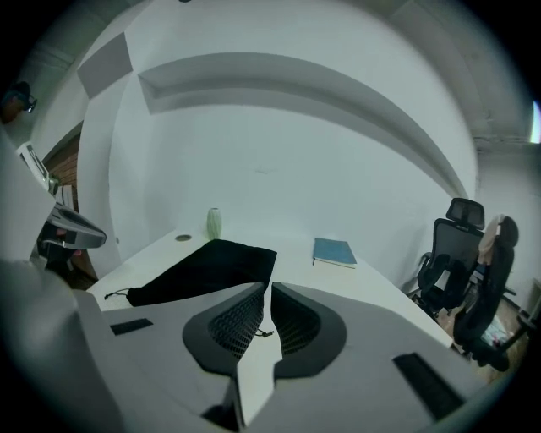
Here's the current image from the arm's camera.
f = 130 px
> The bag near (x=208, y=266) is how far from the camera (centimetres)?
30.0 centimetres.
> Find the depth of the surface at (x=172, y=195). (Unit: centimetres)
48.3 centimetres.
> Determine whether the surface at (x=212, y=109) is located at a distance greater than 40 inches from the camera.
No.
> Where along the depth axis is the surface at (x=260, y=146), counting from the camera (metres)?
0.466 metres.
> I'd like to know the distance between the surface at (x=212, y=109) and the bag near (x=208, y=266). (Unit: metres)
0.584 metres.
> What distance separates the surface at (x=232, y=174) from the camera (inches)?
19.2 inches.
